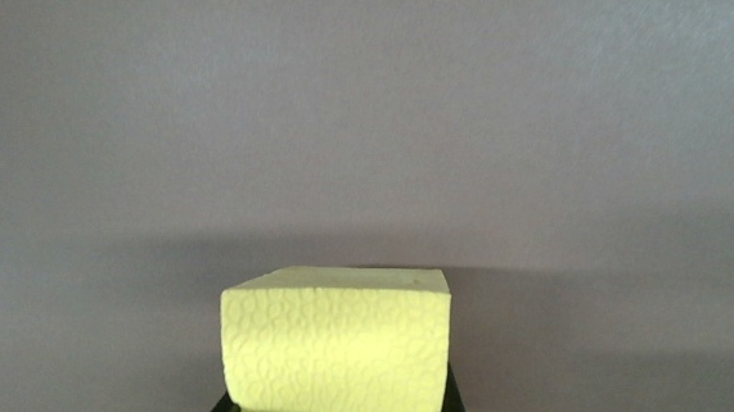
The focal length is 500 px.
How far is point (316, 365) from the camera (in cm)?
12.0
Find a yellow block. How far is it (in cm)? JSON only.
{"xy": [334, 352], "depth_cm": 11.9}
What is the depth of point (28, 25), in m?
0.234
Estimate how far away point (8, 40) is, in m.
0.237
